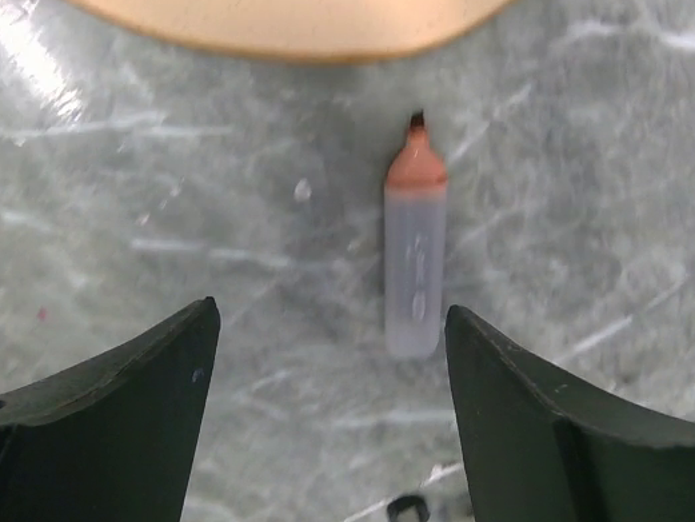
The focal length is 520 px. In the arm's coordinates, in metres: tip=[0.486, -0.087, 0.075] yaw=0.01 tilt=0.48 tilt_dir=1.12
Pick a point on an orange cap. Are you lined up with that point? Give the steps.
Orange cap: at (418, 168)
Spot straight below the gripper: (303, 230)
Gap right in the image ≈ 0.040 m
Gap up in the image ≈ 0.027 m
Image right, in the arm's axes = (cos(yaw), sin(yaw)) = (cos(0.01), sin(0.01)) = (1.000, 0.010)
Image up, in the arm's axes = (-sin(yaw), cos(yaw)) = (-0.010, 1.000)
Move = gap right × image right + gap up × image up = 0.040 × (1.000, 0.010) + 0.027 × (-0.010, 1.000) = (0.040, 0.027) m
Goal = tip + move = (0.486, -0.087) + (0.040, 0.027) = (0.526, -0.060) m
Length of the move = √(0.040² + 0.027²) = 0.048 m
Lined up (within 0.02 m)? 0.048 ≥ 0.02, so no
